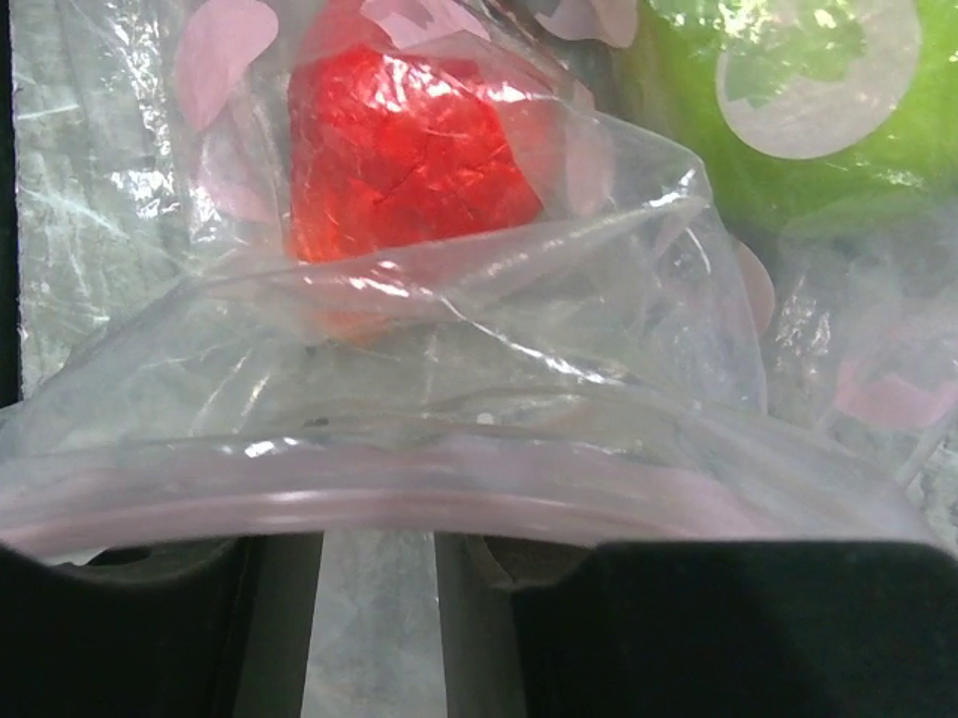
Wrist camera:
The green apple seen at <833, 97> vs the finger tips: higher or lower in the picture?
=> Higher
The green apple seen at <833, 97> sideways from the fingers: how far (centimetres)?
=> Right: 8.4 centimetres
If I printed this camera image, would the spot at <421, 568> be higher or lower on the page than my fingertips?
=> Lower
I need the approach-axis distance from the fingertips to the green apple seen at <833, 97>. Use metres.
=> Roughly 0.029 metres
